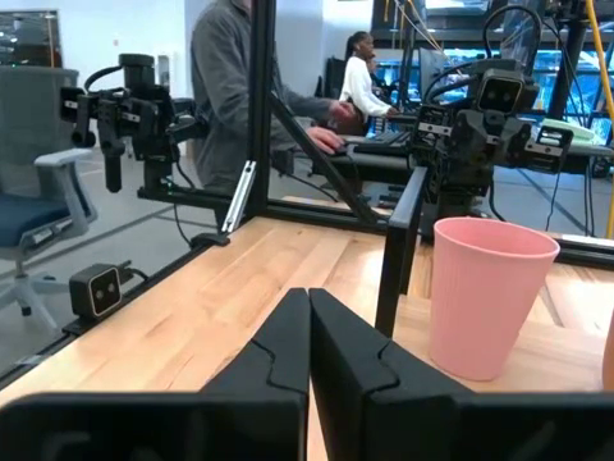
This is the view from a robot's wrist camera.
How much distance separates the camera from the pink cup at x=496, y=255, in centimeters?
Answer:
26.7 centimeters
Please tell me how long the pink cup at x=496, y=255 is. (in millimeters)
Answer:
122 millimeters
